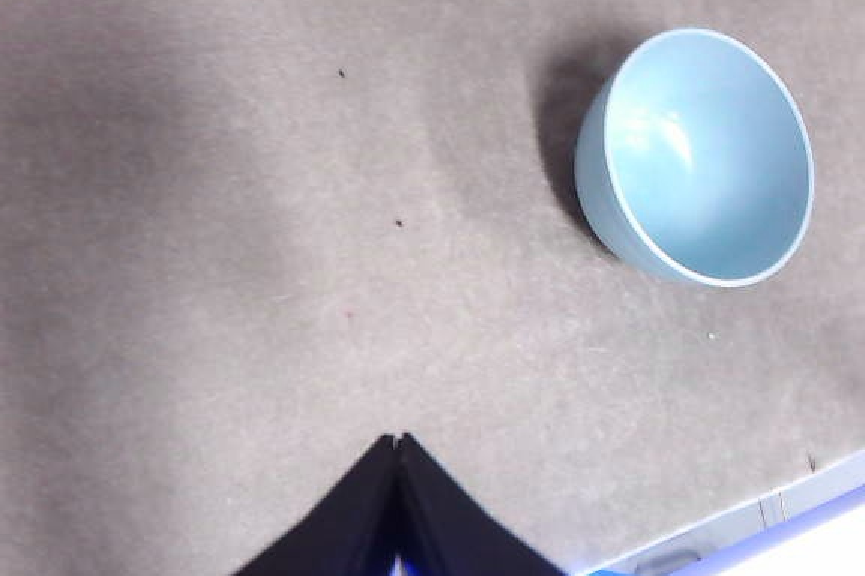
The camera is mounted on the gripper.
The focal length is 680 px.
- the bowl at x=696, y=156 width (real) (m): 0.117
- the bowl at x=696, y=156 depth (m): 0.361
